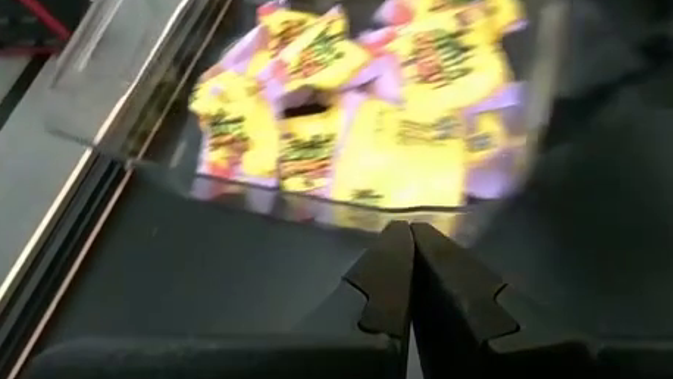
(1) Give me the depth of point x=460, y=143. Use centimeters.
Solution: Approx. 27 centimeters.
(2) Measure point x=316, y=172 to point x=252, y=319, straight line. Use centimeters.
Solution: Approx. 10 centimeters.
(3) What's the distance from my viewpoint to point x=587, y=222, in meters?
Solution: Approx. 0.27 meters.
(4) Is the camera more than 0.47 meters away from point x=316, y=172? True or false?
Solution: False.
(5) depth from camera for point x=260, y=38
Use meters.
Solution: Approx. 0.33 meters.
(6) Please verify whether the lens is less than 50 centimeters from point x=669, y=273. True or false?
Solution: True.
